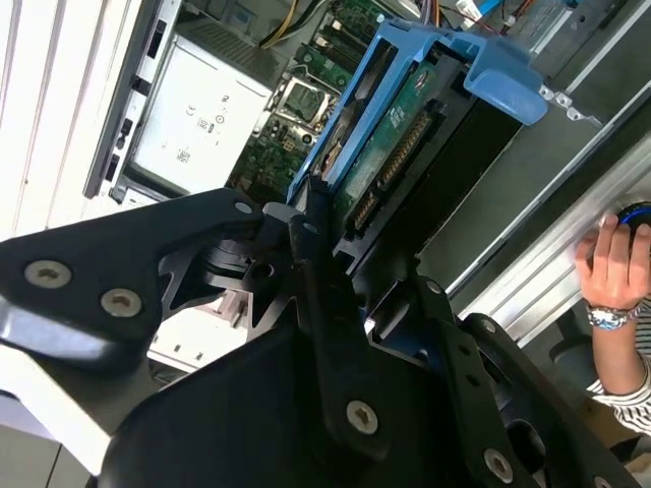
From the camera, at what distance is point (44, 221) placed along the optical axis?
0.557 metres

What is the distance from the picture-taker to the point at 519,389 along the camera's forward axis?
0.100 metres

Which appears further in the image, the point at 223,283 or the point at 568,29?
the point at 568,29

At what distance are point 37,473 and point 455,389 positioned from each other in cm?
149.9

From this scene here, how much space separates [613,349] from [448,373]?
729 millimetres

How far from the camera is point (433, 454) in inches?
2.79

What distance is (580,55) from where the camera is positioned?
0.419 metres

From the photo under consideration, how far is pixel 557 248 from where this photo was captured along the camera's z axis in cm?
57.1

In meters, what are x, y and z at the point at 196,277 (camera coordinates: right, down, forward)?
(-0.033, 0.009, 0.104)

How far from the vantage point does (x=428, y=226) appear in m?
0.124

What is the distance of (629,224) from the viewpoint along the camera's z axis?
0.507m

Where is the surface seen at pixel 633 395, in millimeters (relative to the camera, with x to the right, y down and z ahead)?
(541, 269, 697)

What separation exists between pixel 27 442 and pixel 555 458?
1.528 meters

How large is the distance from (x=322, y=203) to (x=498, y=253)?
0.272 m

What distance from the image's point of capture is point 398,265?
0.131 metres

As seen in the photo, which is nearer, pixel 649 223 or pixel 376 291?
pixel 376 291

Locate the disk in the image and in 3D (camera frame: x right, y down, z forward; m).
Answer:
(392, 153), at (0.021, -0.027, 0.122)

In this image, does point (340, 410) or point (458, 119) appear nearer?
point (340, 410)
